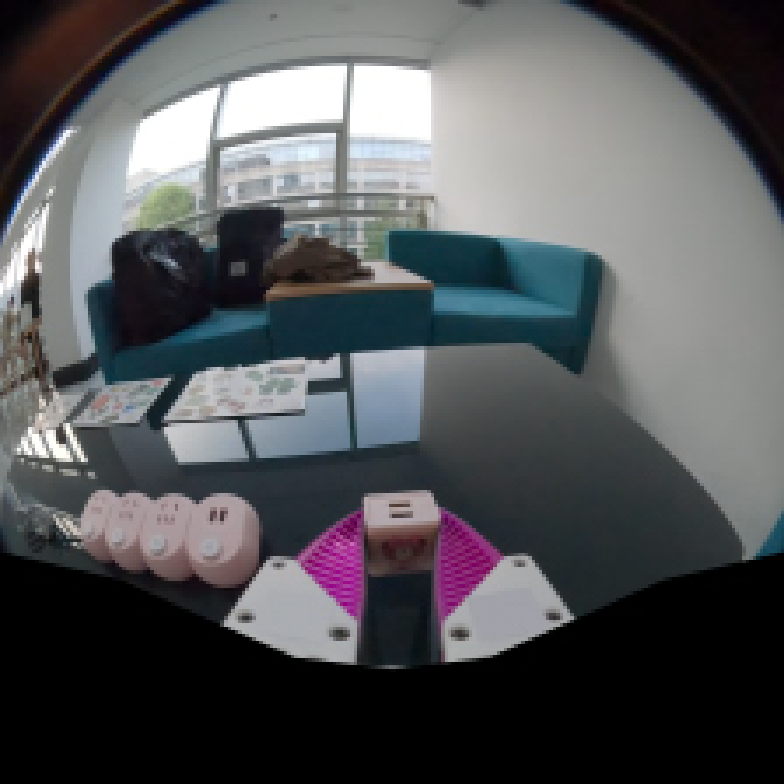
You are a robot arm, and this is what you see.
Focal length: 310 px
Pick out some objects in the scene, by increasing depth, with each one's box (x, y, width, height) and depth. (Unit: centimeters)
- sticker sheet: [164, 360, 144, 64], 41.8 cm
- black backpack: [112, 228, 102, 118], 69.3 cm
- brown jacket: [262, 234, 109, 53], 80.6 cm
- wooden side table: [266, 262, 168, 95], 81.0 cm
- black backpack: [217, 206, 67, 102], 103.9 cm
- teal sofa: [88, 231, 514, 151], 132.1 cm

